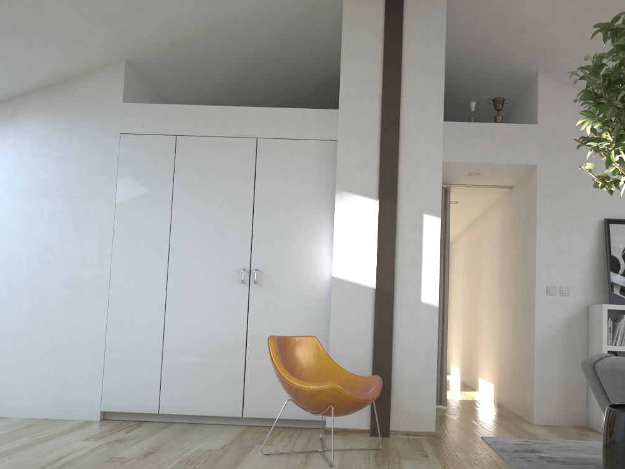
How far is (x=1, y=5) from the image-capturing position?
12.3 feet

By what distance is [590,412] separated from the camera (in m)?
4.50

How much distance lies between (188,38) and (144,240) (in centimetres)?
166

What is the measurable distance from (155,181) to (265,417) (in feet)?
6.66

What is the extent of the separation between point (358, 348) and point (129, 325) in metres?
1.79

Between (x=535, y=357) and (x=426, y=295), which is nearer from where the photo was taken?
(x=426, y=295)

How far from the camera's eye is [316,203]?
4403 millimetres

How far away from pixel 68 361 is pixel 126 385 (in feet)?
1.62

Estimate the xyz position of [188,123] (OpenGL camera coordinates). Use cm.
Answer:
(-97, 87, -459)

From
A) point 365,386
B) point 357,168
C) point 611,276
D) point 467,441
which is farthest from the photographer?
point 611,276

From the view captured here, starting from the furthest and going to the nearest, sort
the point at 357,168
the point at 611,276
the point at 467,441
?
1. the point at 611,276
2. the point at 357,168
3. the point at 467,441

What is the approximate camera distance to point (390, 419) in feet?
13.0

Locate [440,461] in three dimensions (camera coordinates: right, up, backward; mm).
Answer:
(772, -1375, -3248)

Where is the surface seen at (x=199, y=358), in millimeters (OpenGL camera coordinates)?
(-867, -954, -4291)

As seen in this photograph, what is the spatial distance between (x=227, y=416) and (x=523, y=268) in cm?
303

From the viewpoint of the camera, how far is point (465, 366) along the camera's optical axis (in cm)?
784

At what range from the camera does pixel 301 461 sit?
10.5 feet

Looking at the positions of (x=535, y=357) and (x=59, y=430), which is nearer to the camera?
(x=59, y=430)

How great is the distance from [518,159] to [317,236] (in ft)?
6.69

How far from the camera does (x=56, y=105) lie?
15.4ft

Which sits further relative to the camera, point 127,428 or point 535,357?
point 535,357

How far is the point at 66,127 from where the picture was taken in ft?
15.3

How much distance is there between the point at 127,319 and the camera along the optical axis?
4.39 m
